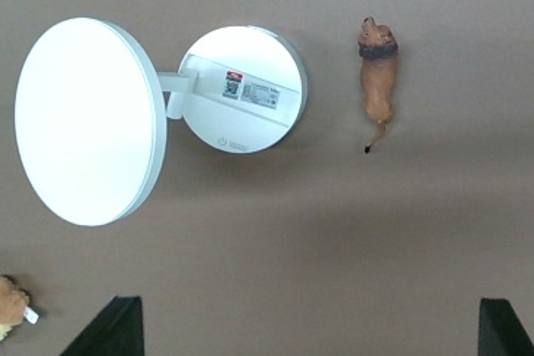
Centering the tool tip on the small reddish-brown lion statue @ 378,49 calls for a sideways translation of 3.5 cm right.
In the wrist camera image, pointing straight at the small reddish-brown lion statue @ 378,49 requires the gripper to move up.
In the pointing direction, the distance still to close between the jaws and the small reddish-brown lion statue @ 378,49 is 31.7 cm.
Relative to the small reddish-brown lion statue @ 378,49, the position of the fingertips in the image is lower.
